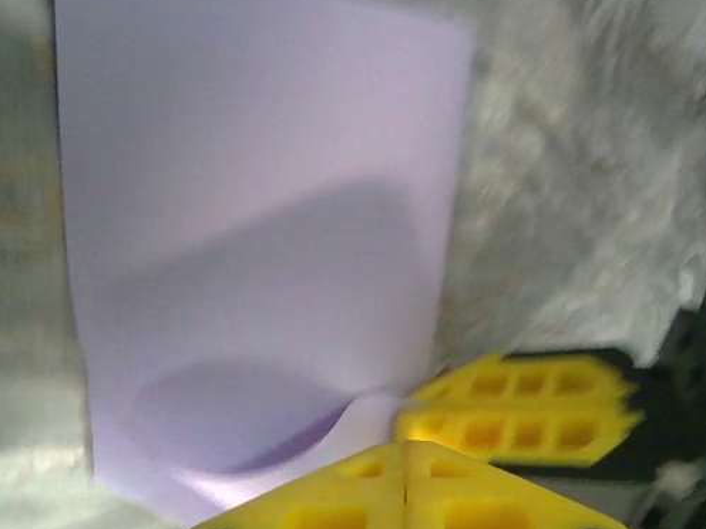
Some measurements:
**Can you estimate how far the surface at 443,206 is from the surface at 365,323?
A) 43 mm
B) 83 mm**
A

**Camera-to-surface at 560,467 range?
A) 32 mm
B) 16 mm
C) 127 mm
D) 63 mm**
C

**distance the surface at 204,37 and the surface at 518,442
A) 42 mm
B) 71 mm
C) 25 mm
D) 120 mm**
D

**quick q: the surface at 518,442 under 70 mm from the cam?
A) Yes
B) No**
B

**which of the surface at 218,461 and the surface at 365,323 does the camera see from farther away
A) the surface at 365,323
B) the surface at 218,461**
A

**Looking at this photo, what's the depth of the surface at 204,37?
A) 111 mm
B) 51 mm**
A

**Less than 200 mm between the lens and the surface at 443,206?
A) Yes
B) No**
A

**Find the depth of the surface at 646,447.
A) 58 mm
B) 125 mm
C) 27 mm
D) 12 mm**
B

